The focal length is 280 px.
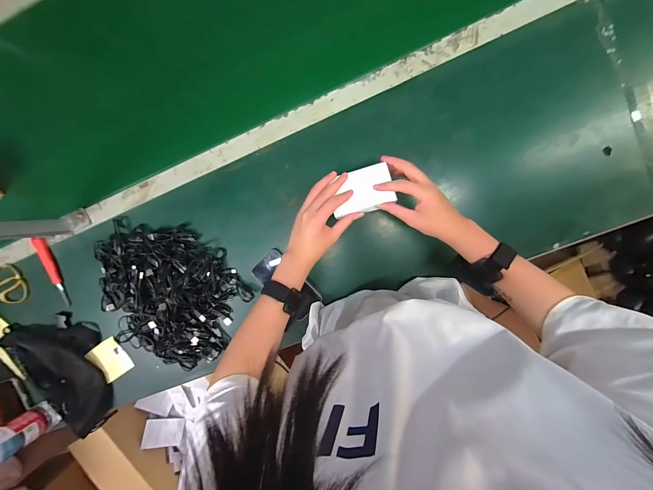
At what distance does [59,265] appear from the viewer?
62.0cm

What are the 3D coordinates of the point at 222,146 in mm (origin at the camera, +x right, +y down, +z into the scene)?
(-205, -193, 545)

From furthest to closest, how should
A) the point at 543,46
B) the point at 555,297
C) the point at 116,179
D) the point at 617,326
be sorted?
the point at 116,179, the point at 543,46, the point at 555,297, the point at 617,326

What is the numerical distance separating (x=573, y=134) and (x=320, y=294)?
21.89 inches

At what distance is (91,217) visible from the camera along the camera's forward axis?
598 millimetres

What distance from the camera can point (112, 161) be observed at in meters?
0.72

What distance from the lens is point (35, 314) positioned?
2.078 ft

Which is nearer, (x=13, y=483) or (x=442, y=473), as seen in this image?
(x=442, y=473)

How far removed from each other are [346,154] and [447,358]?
1.328ft

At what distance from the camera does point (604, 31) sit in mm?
470

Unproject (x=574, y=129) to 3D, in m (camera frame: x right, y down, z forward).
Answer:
(0.450, -0.209, 0.501)

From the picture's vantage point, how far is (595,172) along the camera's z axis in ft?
1.66

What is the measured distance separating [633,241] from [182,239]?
139.0 centimetres

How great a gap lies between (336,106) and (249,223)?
28.2cm

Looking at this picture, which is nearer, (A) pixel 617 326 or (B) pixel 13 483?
(A) pixel 617 326

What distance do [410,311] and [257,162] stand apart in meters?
0.39

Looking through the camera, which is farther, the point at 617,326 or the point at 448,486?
the point at 617,326

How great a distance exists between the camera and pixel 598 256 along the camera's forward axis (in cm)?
106.5

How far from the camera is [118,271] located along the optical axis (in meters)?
0.59

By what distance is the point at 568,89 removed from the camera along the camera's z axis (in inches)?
19.15

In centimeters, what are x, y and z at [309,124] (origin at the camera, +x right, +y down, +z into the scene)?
(-3.3, -23.0, 52.7)

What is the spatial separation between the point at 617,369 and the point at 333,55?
2.682 feet

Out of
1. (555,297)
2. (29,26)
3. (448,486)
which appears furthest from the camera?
(29,26)
